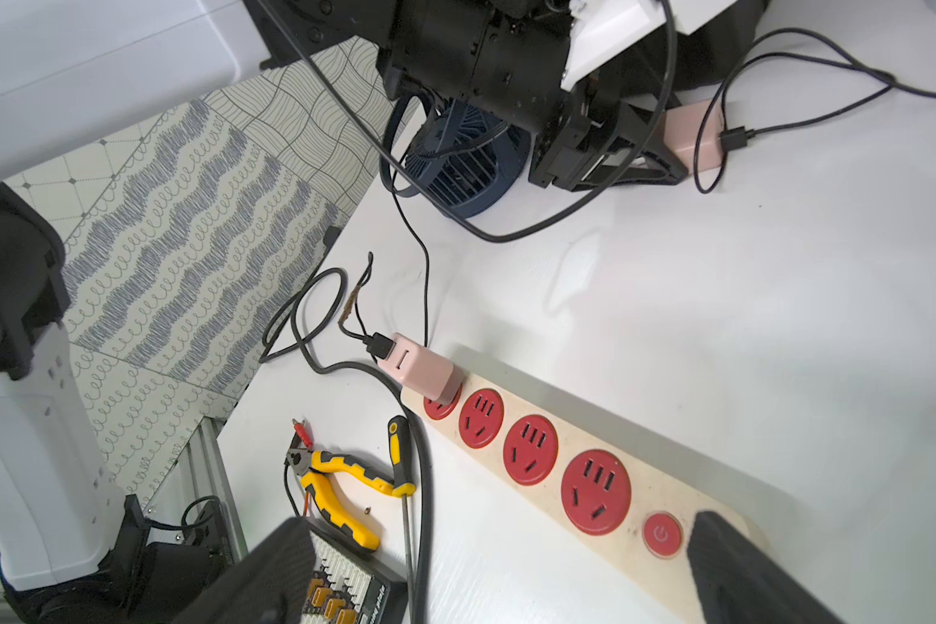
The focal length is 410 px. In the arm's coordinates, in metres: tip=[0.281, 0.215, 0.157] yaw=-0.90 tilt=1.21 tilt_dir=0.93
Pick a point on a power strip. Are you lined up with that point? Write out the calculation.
Power strip: pixel (618, 502)
Where the gripper would land if it went straight down: (662, 590)
Error right in the image ≈ -0.012 m
Error up in the image ≈ 0.034 m
Image right, in the arm's axes = (cos(yaw), sin(yaw)) = (cos(-0.90), sin(-0.90)) = (0.622, -0.783)
Image up, in the arm's axes = (-sin(yaw), cos(yaw)) = (0.783, 0.622)
Move = error right × image right + error up × image up = -0.012 × (0.622, -0.783) + 0.034 × (0.783, 0.622) = (0.019, 0.031) m
New position = tip + move = (0.281, 0.215) + (0.019, 0.031) = (0.300, 0.246) m
Distance to move = √(0.019² + 0.031²) = 0.036 m
Lined up (within 0.02 m)? 0.036 ≥ 0.02, so no
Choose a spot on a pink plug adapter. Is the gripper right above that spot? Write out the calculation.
Pink plug adapter: pixel (424, 370)
Where the gripper would land if it went straight down: (662, 590)
Error right in the image ≈ -0.114 m
Error up in the image ≈ 0.116 m
Image right, in the arm's axes = (cos(yaw), sin(yaw)) = (cos(-0.90), sin(-0.90)) = (0.622, -0.783)
Image up, in the arm's axes = (-sin(yaw), cos(yaw)) = (0.783, 0.622)
Move = error right × image right + error up × image up = -0.114 × (0.622, -0.783) + 0.116 × (0.783, 0.622) = (0.020, 0.161) m
New position = tip + move = (0.281, 0.215) + (0.020, 0.161) = (0.301, 0.376) m
Distance to move = √(0.020² + 0.161²) = 0.162 m
Lined up (within 0.02 m)? 0.162 ≥ 0.02, so no
